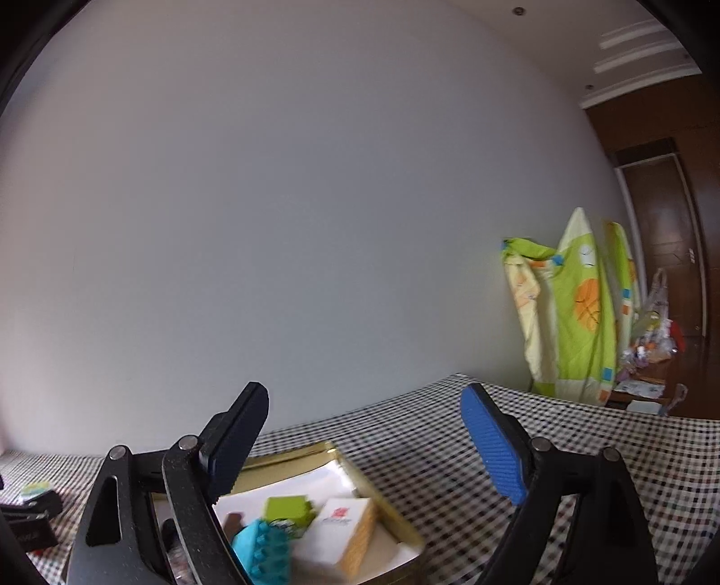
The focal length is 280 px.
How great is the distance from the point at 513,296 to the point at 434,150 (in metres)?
0.43

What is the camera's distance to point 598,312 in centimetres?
56.1

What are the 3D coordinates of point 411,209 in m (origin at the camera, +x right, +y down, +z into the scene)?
(0.097, -0.202, 0.534)

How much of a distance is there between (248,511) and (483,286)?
0.64m

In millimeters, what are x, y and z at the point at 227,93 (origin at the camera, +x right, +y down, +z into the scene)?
(-260, -413, 361)

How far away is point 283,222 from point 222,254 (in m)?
0.11

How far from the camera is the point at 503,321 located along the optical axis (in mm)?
656

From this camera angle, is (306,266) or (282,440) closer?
(282,440)

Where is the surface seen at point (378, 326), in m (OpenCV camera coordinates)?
(0.028, 0.031, 0.504)

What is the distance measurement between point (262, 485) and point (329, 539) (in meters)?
0.14

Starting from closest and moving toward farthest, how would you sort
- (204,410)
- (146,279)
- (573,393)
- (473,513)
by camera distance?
(473,513)
(146,279)
(204,410)
(573,393)

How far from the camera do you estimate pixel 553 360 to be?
0.61 m

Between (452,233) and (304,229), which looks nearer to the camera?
(304,229)

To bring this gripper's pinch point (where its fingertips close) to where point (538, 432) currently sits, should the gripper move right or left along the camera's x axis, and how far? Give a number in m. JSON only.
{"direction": "right", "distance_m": 0.219}

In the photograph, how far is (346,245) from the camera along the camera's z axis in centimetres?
47.8

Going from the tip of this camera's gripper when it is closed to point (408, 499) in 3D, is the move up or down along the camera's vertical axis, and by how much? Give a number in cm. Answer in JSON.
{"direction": "down", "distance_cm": 14.9}

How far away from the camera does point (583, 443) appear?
0.694ft

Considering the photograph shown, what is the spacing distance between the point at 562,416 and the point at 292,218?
0.51 meters

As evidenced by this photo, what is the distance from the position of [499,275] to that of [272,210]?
0.55 metres

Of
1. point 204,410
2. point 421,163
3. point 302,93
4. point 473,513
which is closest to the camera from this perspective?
point 473,513

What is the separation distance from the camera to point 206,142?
1.189ft

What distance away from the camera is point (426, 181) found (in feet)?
1.81

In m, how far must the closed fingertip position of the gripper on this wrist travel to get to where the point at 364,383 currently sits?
0.38

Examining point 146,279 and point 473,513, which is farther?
point 146,279

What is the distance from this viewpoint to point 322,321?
1.516 ft

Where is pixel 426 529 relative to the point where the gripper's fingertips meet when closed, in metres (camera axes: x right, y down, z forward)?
(0.052, 0.150, 0.047)

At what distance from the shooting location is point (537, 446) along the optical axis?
6.5 centimetres
